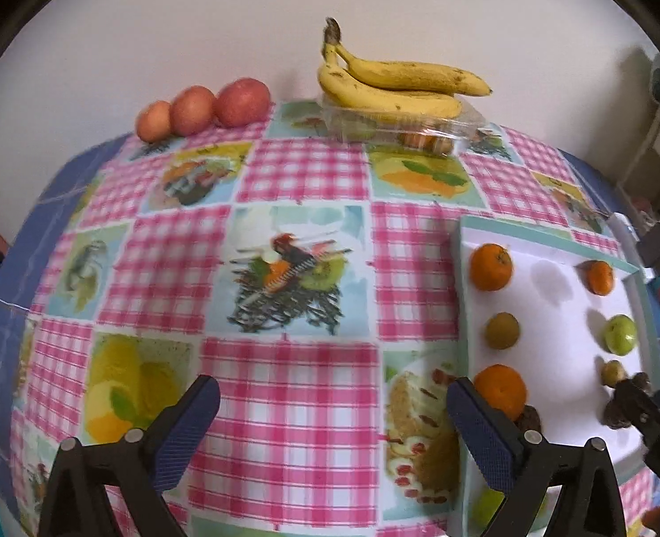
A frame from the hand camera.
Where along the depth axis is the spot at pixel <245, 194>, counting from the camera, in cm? 24.4 cm or so.
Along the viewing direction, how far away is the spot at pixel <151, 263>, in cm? Close to 21.0 cm.
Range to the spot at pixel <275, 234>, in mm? It's 221 mm away.
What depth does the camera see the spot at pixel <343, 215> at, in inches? The depth is 9.0 in.
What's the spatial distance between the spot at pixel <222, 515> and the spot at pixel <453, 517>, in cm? Around 14.9 cm, point to point.
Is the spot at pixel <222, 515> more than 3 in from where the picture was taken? Yes
